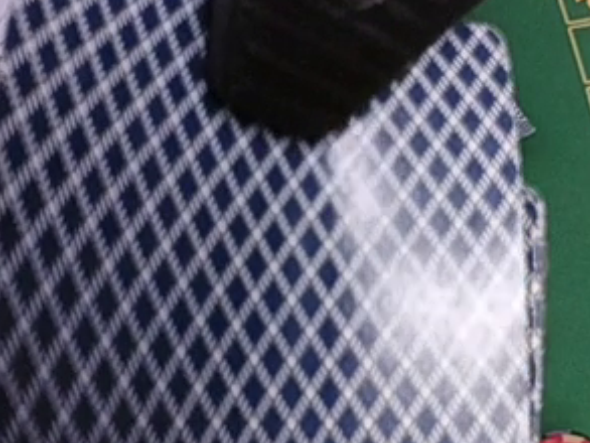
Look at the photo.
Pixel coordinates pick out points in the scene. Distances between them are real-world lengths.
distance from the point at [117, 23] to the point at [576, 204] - 11.8 in
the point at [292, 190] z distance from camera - 2.6 in
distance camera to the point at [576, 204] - 12.5 in
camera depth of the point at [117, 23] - 2.3 in
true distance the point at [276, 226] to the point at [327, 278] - 0.3 in
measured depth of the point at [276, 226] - 2.5 in
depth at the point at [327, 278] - 2.5 in
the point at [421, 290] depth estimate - 2.6 in
